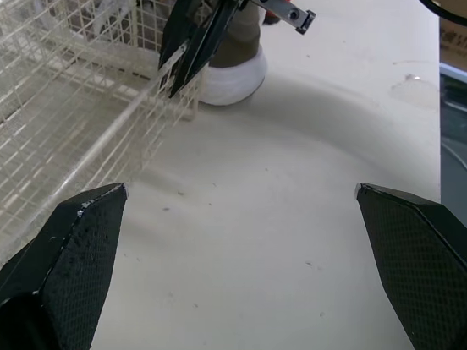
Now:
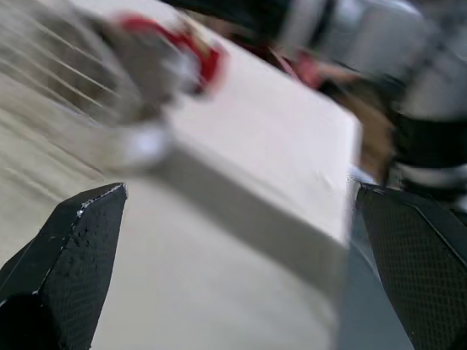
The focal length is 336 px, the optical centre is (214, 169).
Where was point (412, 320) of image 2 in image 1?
on the gripper
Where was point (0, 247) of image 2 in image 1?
[164, 176]
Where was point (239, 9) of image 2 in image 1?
out of view
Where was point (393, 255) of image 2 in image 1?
on the gripper
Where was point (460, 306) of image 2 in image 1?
on the gripper
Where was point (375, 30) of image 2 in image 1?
out of view
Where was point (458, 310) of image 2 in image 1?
on the gripper
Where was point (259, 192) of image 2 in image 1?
[342, 95]
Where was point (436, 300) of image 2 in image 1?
on the gripper
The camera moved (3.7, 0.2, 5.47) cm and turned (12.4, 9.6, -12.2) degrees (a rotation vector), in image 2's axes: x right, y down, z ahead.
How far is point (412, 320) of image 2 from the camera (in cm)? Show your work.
In image 1: it moves with the camera, so can't triangulate
Depth ≈ 7.4 cm
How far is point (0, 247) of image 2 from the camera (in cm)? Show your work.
In image 1: (164, 176)
Lens distortion: small
Without the rotation = (164, 176) rotated by (-12.4, -9.6, 12.2) degrees = (94, 234)
Shift in x = 94 - 0 = 94 px
Pixels from centre = 94 - 214 = -120 px
Depth = (focal length × move right - pixels from centre × move ahead) / shift = (336 × 3.7 - (-120) × 5.47) / 94 = (1243.2 - (-656.4)) / 94 = 1899.6 / 94 = 20.2 cm
